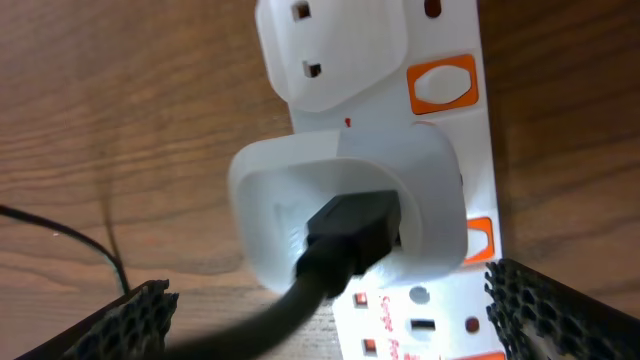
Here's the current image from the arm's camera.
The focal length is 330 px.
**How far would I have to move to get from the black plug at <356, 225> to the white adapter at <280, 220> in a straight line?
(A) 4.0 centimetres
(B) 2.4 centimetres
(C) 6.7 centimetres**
A

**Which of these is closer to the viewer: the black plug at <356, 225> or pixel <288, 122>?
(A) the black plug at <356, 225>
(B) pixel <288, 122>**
A

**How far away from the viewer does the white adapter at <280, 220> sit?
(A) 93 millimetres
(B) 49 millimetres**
A

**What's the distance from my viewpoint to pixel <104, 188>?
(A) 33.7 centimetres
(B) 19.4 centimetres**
B

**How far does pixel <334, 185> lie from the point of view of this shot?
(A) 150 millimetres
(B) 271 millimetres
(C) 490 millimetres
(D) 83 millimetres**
D

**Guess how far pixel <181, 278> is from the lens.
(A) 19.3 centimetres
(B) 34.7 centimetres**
A

